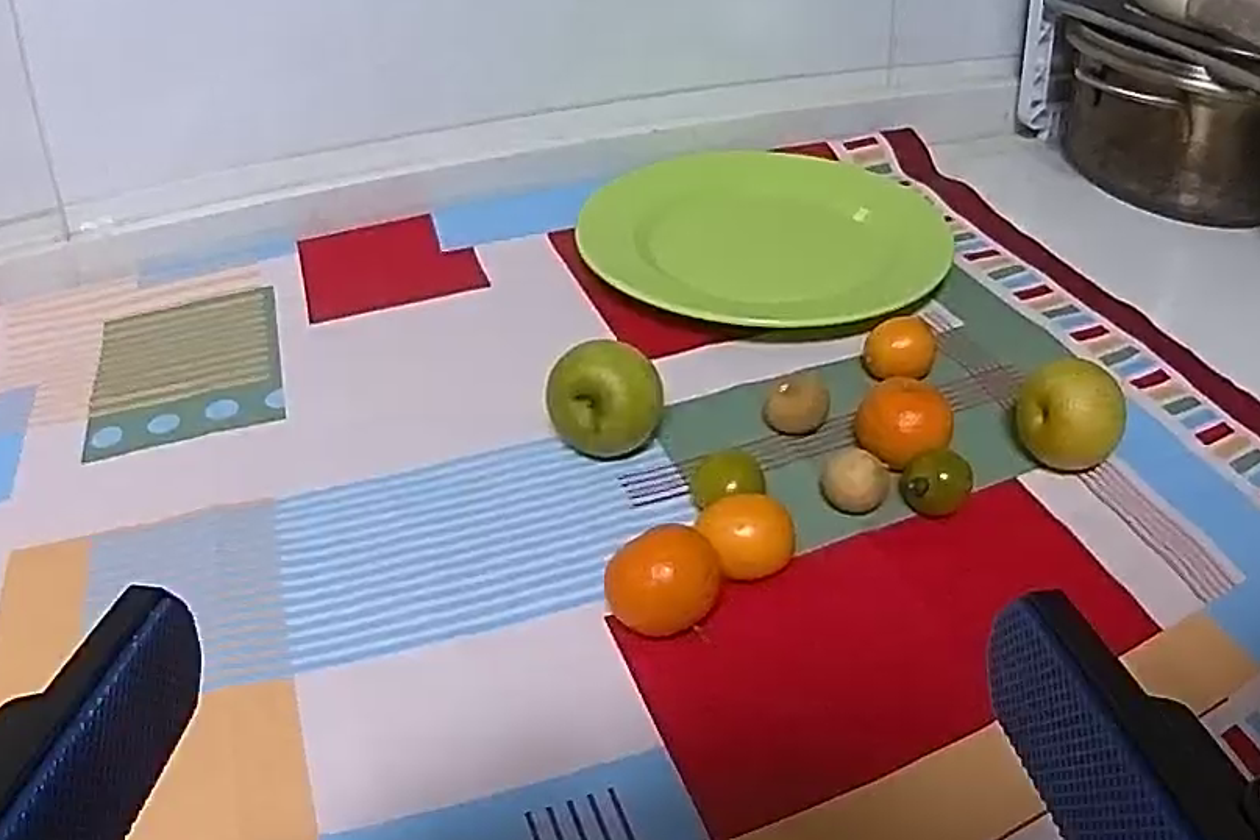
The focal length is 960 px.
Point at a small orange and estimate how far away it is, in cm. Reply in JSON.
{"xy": [661, 583], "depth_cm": 30.9}
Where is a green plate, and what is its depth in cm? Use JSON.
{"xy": [729, 238], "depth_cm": 57.1}
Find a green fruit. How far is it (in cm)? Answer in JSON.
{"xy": [600, 392], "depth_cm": 39.1}
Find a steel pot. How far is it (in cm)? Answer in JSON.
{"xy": [1154, 131], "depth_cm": 57.6}
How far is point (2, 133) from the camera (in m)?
0.498
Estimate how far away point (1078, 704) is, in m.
0.084
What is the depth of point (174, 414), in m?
0.448
